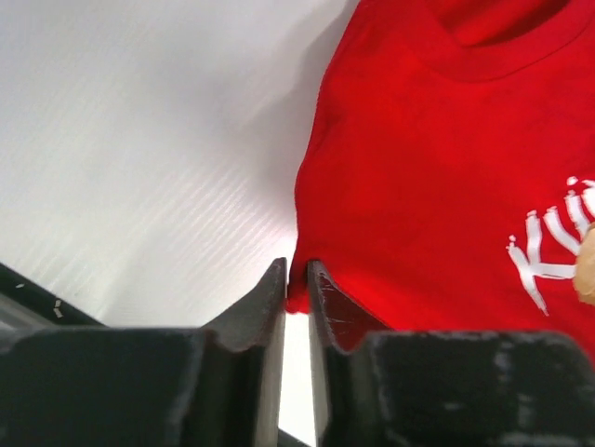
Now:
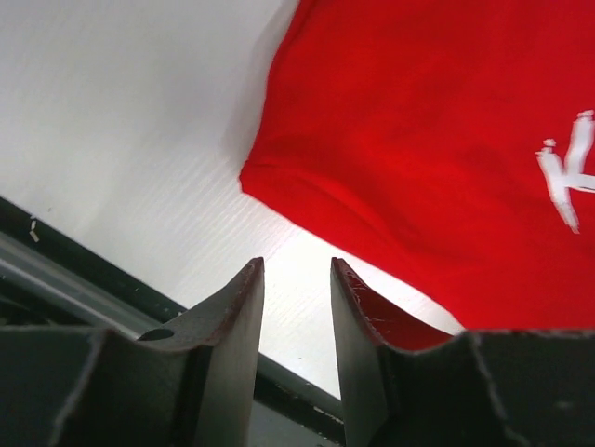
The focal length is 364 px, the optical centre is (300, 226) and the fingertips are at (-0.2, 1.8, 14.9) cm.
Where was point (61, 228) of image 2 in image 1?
[86, 310]
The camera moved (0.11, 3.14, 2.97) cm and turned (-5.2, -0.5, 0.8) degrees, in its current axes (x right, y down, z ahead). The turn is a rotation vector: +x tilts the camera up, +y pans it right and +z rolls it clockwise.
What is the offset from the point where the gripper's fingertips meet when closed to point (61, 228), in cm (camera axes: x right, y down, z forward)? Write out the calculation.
Same point in image 1: (86, 310)
Lens distortion: small
Corrected for the turn = (86, 310) rotated by (5.2, 0.5, -0.8) degrees = (95, 278)
Disparity in y = 278 - 228 = 50 px
Pixels from centre = 278 - 226 = 52 px
Depth = (focal length * move down - pixels from centre * move ahead) / disparity = (364 * 3.14 - 52 * 2.97) / 50 = (1142.96 - 154.44) / 50 = 988.52 / 50 = 19.8 cm
Right of the camera ~ -13.2 cm
Down from the camera ~ 0.1 cm
Offset = (right, down, depth) - fingertips = (-13.2, 0.1, 19.8) - (-0.2, 1.8, 14.9) = (-13.0, -1.7, 4.9) cm
Would the fingertips close on that exact spot? no
